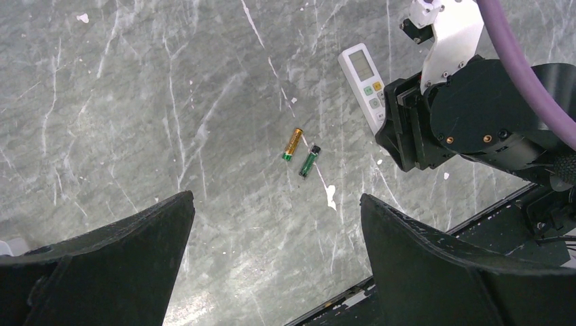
Of the remote and the orange-gold battery @ <289, 152>, the object located farther from the end-effector's fingertips is the remote.
In image terms, to be aligned with the gripper, the green battery @ <314, 152> must travel to the left.
from the camera's view, the orange-gold battery @ <289, 152> is, relative to the white fleck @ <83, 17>, on the right.
